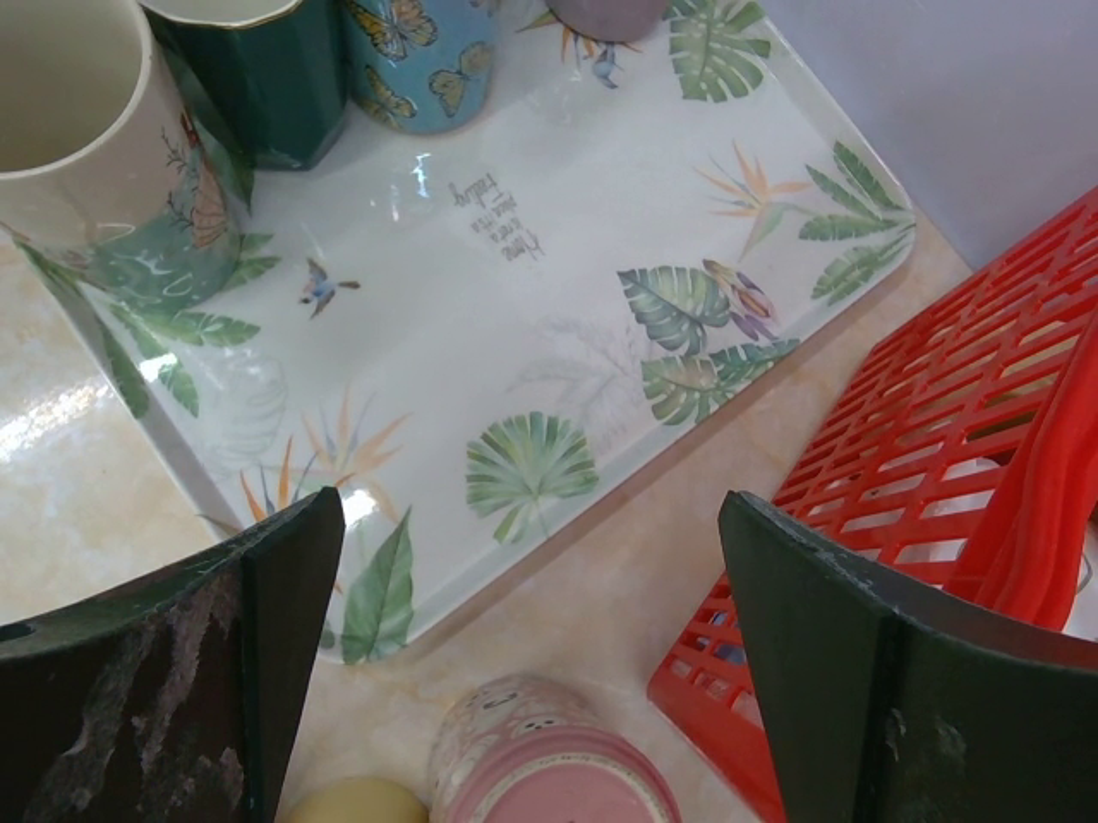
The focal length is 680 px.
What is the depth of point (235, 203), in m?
0.347
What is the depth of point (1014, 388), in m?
0.214
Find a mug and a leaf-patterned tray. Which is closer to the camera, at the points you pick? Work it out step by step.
Mug: at (112, 198), depth ≈ 23.5 cm
Leaf-patterned tray: at (542, 287), depth ≈ 37.8 cm
Compare the depths: 23.5 < 37.8
Answer: mug
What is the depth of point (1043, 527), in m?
0.134
